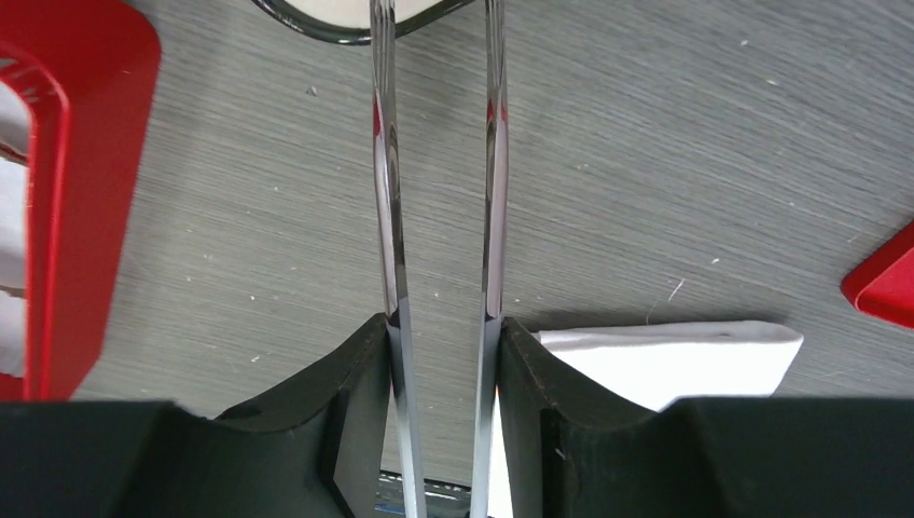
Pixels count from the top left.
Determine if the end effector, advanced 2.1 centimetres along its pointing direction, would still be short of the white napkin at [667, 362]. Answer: yes
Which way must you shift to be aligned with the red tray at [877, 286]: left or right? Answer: right
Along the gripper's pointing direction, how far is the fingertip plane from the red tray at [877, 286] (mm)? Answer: roughly 65 millimetres
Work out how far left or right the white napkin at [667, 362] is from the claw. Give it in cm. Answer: right: 12.4 centimetres
